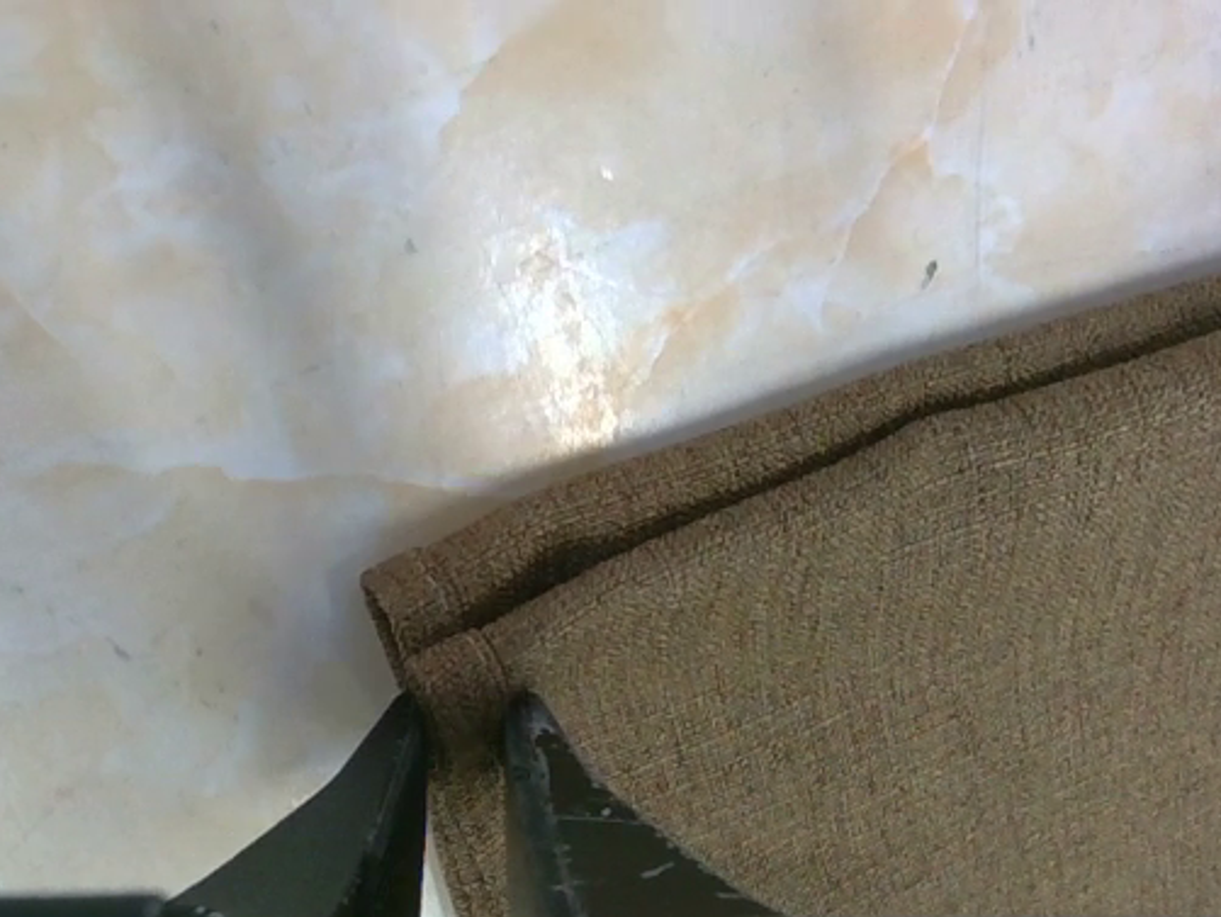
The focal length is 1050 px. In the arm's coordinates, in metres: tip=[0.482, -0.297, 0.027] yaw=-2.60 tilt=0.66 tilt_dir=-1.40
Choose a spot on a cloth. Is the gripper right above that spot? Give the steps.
Cloth: pixel (1003, 638)
Where the gripper would land: (465, 720)
Error right in the image ≈ 0.095 m
Error up in the image ≈ 0.004 m
Image right, in the arm's axes = (cos(yaw), sin(yaw)) = (cos(-2.60), sin(-2.60)) = (-0.857, -0.516)
Image up, in the arm's axes = (-sin(yaw), cos(yaw)) = (0.516, -0.857)
Move = error right × image right + error up × image up = 0.095 × (-0.857, -0.516) + 0.004 × (0.516, -0.857) = (-0.079, -0.052) m
Target = tip + move = (0.482, -0.297) + (-0.079, -0.052) = (0.403, -0.349) m
Length of the move = √((-0.079)² + (-0.052)²) = 0.095 m
Lined up (within 0.02 m)? 0.095 ≥ 0.02, so no
